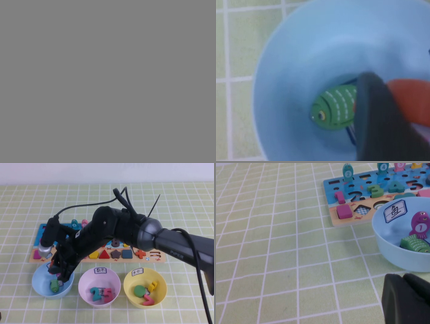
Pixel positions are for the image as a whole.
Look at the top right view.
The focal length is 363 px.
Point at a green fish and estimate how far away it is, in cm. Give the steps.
Location: (335, 106)
Edge pixels: (330, 129), (334, 87)
Apparent size = sqrt((334 - 330)**2 + (129 - 87)**2) = 42 px
Real size ~ 2.4 cm
Depth = focal length * real size / apparent size = 363 * 2.4 / 42 = 20.7 cm
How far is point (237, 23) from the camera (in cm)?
24.6
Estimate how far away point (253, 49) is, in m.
0.238
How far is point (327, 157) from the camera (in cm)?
20.6
